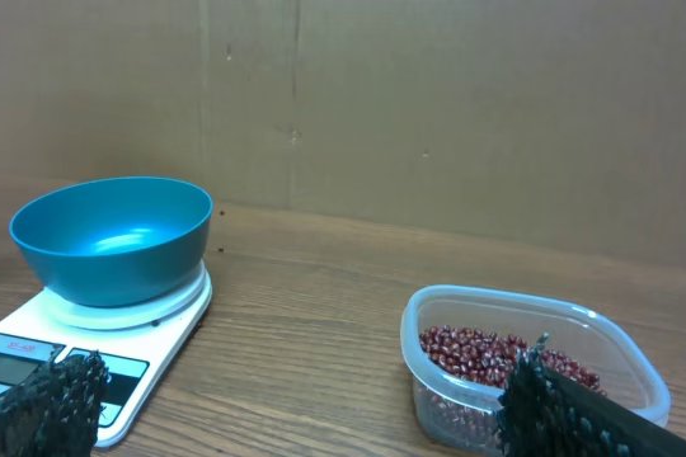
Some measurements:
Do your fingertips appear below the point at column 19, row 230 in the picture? yes
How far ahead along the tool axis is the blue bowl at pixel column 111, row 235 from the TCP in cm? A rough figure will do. 32 centimetres
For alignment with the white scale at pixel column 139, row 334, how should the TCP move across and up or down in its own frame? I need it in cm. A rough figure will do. 14 centimetres to the left, 15 centimetres down
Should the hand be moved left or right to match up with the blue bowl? left
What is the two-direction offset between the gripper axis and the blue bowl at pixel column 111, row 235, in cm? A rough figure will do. 21 centimetres to the left, 12 centimetres down
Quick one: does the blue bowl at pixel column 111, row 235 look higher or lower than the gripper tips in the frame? higher
